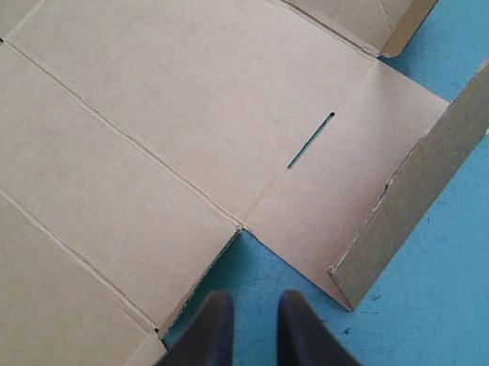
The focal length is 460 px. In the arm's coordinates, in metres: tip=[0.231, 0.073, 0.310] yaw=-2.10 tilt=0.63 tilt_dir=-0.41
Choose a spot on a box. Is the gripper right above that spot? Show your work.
Box: at (136, 122)
Going straight down, the gripper lands at: (273, 328)
Offset right in the picture ≈ -0.117 m
Offset up in the picture ≈ 0.169 m
Picture right, in the arm's axes = (cos(yaw), sin(yaw)) = (cos(-2.10), sin(-2.10)) = (-0.505, -0.863)
Picture up, in the arm's axes = (-sin(yaw), cos(yaw)) = (0.863, -0.505)
Move = offset right · picture right + offset up · picture up = -0.117 · (-0.505, -0.863) + 0.169 · (0.863, -0.505) = (0.205, 0.016) m
Target = tip + move = (0.231, 0.073) + (0.205, 0.016) = (0.436, 0.089) m
Distance to move = √(0.205² + 0.016²) = 0.206 m
Lined up (within 0.02 m)? 0.206 ≥ 0.02, so no
